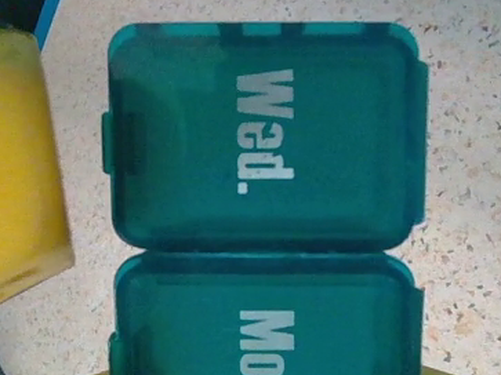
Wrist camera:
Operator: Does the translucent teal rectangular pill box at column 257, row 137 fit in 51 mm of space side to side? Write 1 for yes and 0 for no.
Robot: 1
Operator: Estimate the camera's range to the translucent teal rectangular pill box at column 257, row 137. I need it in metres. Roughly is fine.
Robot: 0.07 m.
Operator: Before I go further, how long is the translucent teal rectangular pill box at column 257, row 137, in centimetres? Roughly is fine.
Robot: 4 cm.
